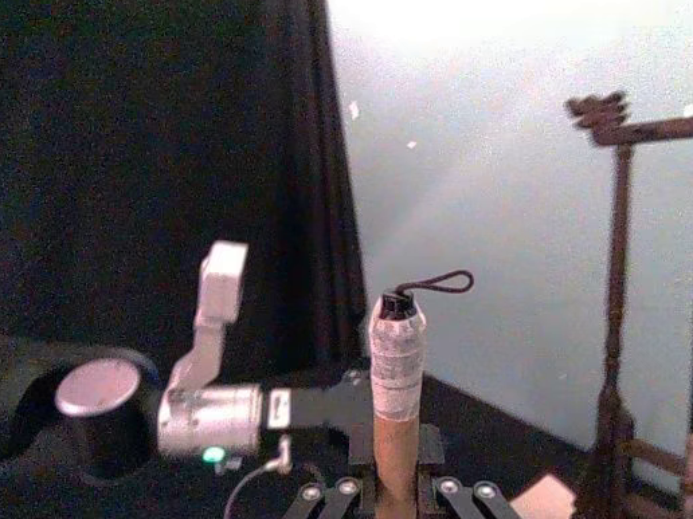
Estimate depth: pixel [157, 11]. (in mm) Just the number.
908
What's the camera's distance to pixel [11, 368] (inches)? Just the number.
16.8
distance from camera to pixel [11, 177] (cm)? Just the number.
83.2
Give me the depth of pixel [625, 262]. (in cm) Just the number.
38.3
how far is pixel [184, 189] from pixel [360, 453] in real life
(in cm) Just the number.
86.4
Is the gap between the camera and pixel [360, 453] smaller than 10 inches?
Yes
